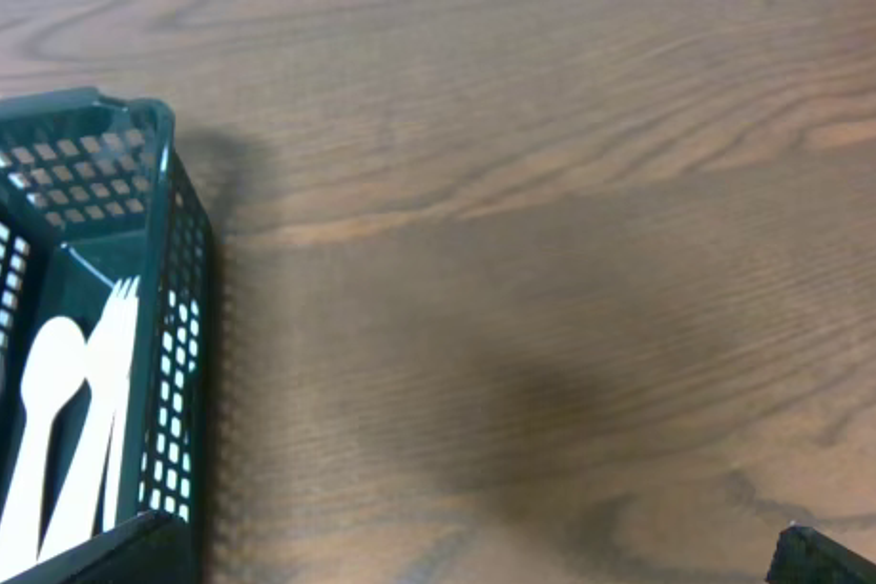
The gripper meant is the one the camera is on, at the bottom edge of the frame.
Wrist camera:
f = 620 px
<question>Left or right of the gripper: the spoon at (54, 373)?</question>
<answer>left</answer>
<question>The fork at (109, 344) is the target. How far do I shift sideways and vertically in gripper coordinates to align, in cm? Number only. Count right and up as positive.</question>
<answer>[-20.1, -7.0]</answer>
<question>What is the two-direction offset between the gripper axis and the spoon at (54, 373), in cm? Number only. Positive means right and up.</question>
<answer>[-22.6, -8.1]</answer>
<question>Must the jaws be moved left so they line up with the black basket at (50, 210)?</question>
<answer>yep</answer>
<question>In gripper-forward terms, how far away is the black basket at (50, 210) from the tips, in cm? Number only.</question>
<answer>28.0</answer>
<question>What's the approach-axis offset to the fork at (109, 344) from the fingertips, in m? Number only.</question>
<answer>0.232</answer>
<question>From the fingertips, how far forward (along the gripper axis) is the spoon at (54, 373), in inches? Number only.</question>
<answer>8.6</answer>
